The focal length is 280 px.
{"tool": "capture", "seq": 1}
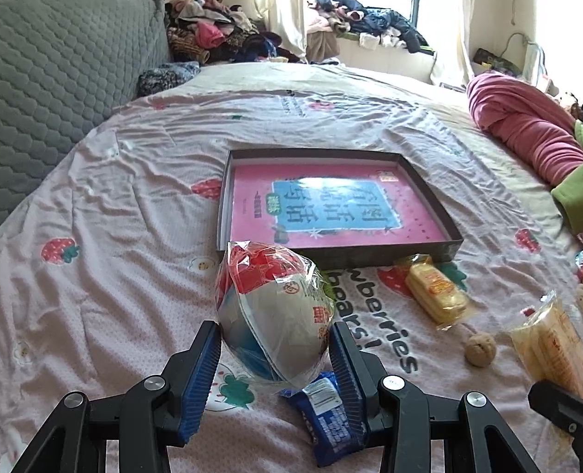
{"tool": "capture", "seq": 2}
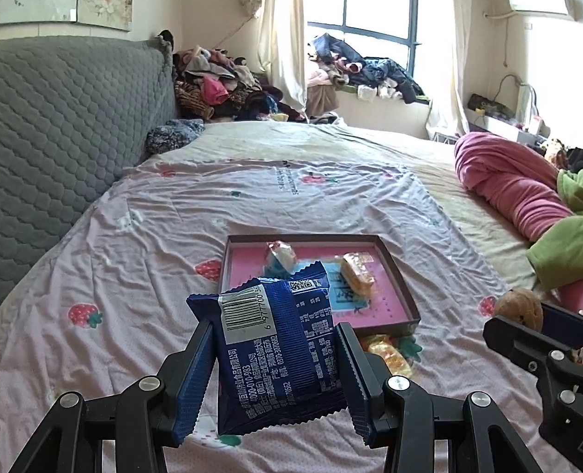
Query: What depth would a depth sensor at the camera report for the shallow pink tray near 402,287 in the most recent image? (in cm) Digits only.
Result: 46.7
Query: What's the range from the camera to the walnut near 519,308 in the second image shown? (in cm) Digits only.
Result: 11.1
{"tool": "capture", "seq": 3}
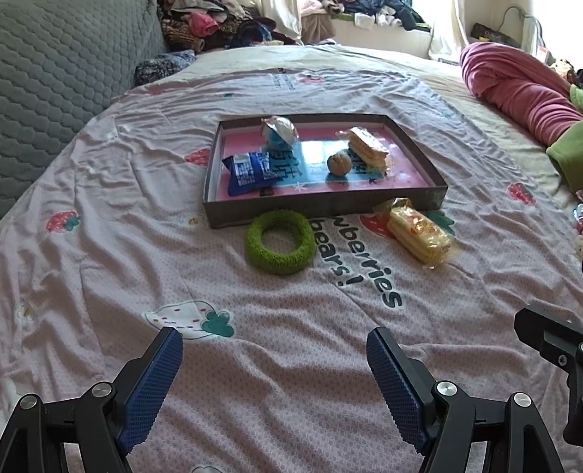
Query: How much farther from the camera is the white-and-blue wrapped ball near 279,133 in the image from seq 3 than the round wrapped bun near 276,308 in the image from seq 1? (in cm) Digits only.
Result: 28.6
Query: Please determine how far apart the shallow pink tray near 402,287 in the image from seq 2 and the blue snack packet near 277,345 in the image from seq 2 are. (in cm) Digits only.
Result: 40.9
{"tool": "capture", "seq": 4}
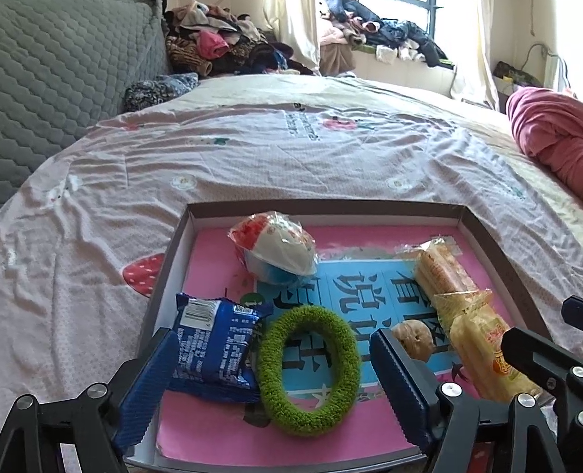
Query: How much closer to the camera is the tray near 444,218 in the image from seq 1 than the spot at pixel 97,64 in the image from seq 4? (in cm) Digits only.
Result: 29.1
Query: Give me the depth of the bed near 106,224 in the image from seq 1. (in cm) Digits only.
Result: 34.7
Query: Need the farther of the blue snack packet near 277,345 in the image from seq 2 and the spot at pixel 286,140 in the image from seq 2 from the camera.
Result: spot at pixel 286,140 in the image from seq 2
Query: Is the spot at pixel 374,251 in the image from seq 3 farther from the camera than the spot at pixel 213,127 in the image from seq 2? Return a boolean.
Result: False
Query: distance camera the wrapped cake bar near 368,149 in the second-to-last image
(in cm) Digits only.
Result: 39.3
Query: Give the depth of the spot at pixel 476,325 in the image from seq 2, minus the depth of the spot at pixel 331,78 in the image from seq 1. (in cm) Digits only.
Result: -73.5
